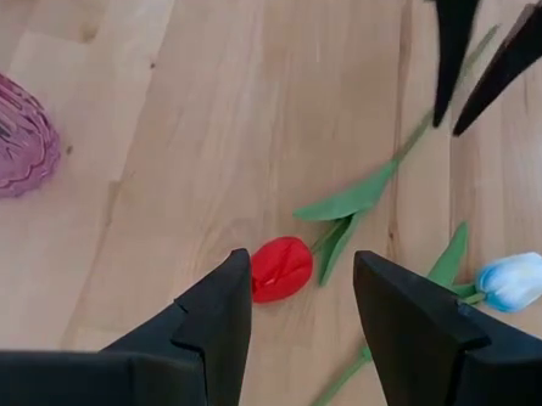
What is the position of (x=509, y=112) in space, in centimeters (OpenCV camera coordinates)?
(20.1, -7.7, 33.3)

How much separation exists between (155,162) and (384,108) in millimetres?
180

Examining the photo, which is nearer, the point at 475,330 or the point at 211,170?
the point at 475,330

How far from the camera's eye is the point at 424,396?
0.224ft

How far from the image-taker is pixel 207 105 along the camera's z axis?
0.286 m

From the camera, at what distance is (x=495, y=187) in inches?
12.17

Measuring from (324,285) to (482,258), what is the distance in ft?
0.405

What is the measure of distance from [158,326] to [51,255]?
207mm

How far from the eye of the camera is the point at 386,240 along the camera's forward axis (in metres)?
0.280

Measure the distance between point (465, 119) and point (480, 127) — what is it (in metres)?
0.118

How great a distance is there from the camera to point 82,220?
0.247 meters

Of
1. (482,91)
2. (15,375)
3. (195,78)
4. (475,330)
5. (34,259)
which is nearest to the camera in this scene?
(15,375)

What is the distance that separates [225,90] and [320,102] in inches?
2.86

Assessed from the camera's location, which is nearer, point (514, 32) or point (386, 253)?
point (514, 32)

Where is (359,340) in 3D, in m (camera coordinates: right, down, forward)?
(0.058, 0.090, 0.256)

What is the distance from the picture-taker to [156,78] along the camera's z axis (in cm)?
28.4

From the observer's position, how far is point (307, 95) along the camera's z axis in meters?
0.303

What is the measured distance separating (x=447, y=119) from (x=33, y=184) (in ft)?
1.002

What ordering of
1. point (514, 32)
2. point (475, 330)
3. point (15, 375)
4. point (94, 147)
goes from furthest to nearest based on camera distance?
1. point (94, 147)
2. point (514, 32)
3. point (475, 330)
4. point (15, 375)

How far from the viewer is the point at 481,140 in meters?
0.320

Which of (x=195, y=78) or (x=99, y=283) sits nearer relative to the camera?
(x=99, y=283)

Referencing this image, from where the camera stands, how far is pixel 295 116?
296mm

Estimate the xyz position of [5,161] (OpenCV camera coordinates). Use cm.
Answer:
(-14.8, -2.3, 21.6)
